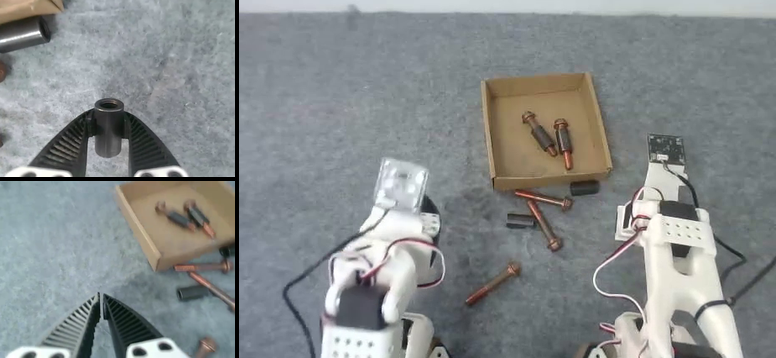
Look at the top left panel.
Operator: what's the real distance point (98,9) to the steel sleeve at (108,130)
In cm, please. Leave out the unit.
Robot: 8.6
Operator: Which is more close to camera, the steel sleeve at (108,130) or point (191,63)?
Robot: steel sleeve at (108,130)
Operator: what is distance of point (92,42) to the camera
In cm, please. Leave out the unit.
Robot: 13.2
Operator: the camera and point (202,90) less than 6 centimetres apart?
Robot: no
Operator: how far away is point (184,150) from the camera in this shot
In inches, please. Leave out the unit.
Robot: 5.7
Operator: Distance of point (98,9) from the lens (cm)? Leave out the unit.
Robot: 12.8
